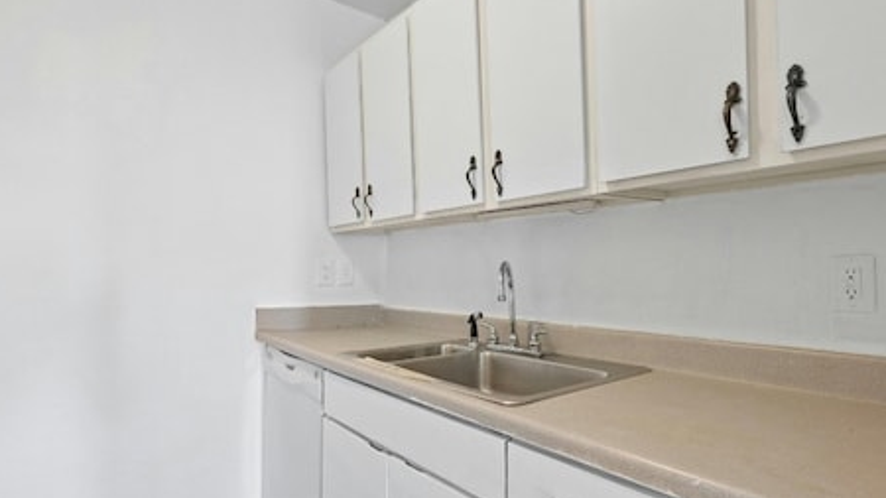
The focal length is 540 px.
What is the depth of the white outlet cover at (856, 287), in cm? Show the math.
Edge pixels: (854, 253), (854, 313)
True span ≈ 12.4 cm
Apparent span = 313 - 253 = 60 px
Distance = focal length * true span / apparent span = 540 * 12.4 / 60 = 111.6 cm
